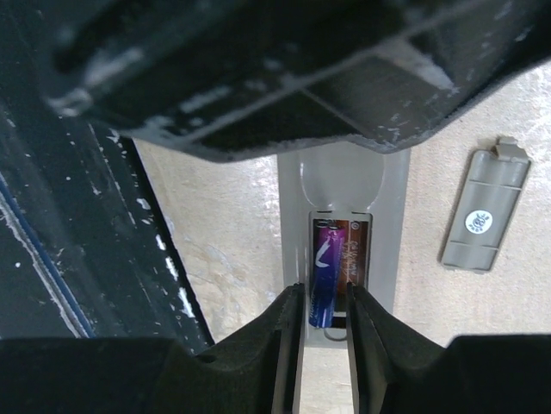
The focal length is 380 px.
Determine how far the end effector tips are from the grey battery cover at x=499, y=167. Measure in cm.
~8.2 centimeters
How much does the wrist need to advance for the fingertips to be even with the purple battery at x=330, y=243? Measure in cm.
~0.7 centimeters
